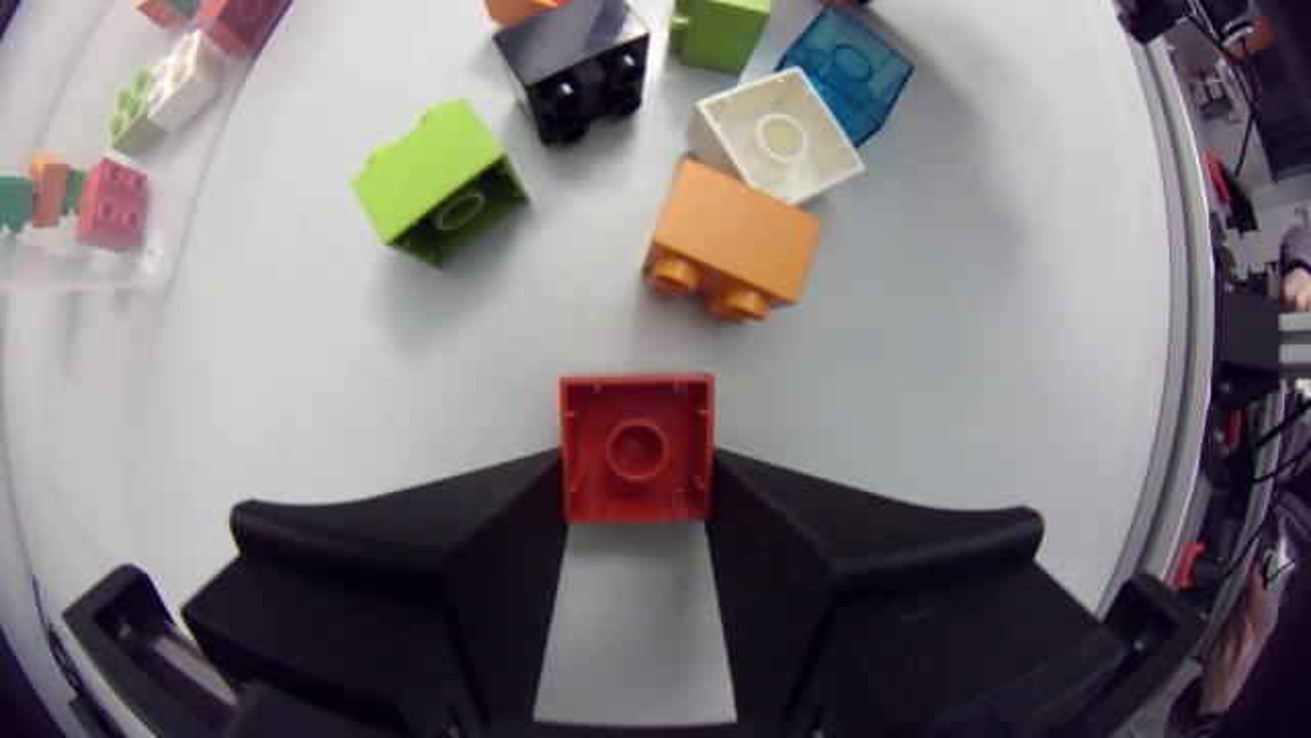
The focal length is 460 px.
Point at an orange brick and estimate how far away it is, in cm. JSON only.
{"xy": [732, 234], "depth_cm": 8.7}
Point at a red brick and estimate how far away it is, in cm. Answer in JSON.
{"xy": [638, 443], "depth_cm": 9.0}
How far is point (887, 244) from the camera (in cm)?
12.1
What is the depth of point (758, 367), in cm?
11.8
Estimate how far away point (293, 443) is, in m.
0.11
